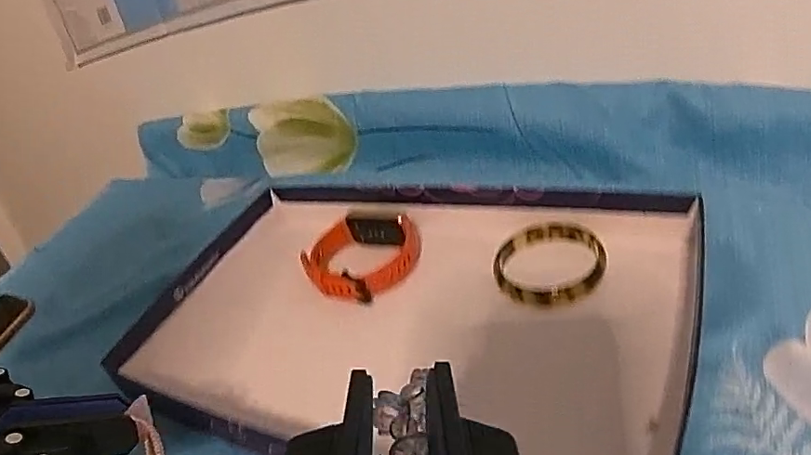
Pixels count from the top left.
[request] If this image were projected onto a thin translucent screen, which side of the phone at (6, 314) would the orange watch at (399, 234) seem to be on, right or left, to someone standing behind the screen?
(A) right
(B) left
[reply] B
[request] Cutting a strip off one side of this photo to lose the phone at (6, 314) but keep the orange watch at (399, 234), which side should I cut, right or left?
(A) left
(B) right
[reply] A
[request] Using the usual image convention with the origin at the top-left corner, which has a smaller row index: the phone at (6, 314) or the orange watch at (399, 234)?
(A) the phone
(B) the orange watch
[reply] B
